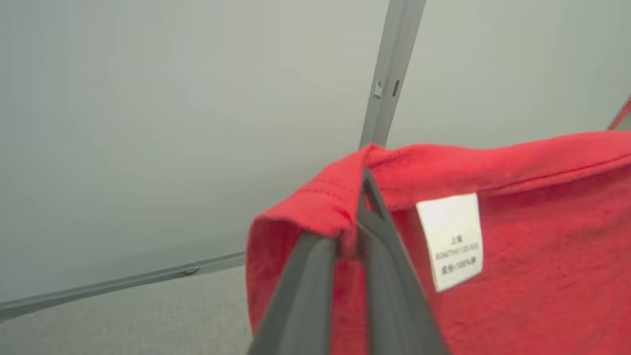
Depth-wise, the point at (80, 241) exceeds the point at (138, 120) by 96 millimeters.
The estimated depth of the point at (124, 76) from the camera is 412 millimeters.
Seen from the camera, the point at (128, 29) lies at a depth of 380 millimeters.
